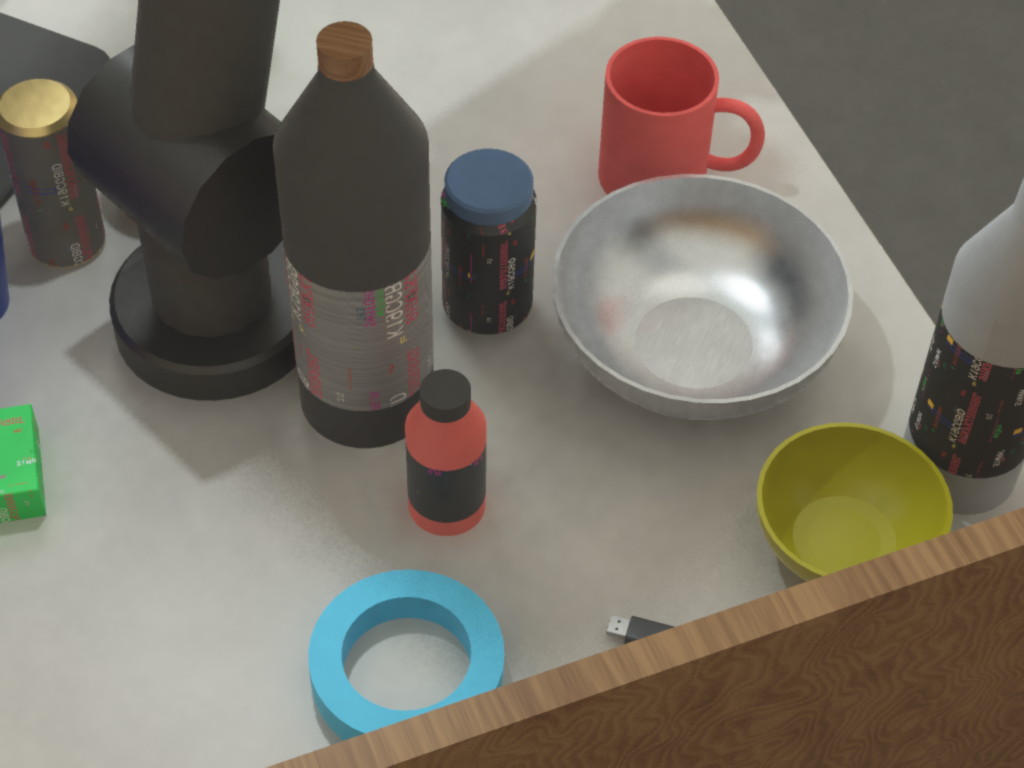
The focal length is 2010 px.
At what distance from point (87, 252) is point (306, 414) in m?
0.21

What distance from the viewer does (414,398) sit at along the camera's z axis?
1272 millimetres

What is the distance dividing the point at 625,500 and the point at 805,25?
167.0 centimetres

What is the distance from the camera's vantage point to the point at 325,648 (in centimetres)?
117.2

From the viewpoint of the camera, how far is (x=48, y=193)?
1316 mm

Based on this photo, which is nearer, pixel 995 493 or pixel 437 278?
pixel 995 493

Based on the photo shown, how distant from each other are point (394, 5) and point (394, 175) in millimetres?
474

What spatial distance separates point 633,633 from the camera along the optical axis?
3.935 feet

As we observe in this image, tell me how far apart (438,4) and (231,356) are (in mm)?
399

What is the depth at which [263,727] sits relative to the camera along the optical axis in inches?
45.93

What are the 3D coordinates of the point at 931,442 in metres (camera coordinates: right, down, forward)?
(0.257, 0.036, 1.231)

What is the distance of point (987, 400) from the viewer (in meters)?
1.18

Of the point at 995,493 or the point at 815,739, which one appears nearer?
the point at 815,739

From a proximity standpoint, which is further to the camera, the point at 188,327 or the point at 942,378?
the point at 188,327

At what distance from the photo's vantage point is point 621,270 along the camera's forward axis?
1364mm

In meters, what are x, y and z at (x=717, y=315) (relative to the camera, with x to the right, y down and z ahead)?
(0.139, -0.046, 1.358)

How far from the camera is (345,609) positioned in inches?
46.79
